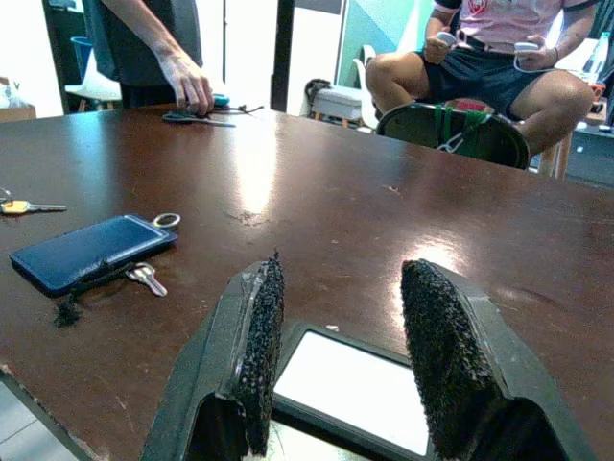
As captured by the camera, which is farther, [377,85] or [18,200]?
[377,85]

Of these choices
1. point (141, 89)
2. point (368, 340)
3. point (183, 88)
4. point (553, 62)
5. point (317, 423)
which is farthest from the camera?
point (553, 62)

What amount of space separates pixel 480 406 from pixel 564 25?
146.1 centimetres

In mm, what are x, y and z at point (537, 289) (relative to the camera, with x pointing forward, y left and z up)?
(310, -186, -53)

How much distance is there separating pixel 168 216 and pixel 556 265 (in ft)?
1.215

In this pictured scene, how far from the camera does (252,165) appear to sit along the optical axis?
1.853 ft

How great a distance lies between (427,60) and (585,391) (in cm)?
128.2

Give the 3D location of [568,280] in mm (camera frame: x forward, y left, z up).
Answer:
(327, -222, -49)

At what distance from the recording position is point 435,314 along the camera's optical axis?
0.090m

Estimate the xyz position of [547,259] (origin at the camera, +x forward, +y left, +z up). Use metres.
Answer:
(0.360, -0.224, -0.034)

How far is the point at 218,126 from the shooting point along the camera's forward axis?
30.19 inches

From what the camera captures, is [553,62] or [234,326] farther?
[553,62]

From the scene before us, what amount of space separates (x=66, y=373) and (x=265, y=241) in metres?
0.187

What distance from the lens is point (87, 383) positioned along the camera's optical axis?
0.207 meters

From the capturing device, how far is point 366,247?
0.363m

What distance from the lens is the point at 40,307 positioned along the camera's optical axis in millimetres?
257

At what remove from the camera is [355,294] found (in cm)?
29.3

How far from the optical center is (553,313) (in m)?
0.280

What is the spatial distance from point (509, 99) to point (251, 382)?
1405 mm

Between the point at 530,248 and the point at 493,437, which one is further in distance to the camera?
the point at 530,248

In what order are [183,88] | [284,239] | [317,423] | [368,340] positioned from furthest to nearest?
1. [183,88]
2. [284,239]
3. [368,340]
4. [317,423]

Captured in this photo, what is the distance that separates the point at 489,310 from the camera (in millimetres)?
82

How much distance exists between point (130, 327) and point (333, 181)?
1.115 feet
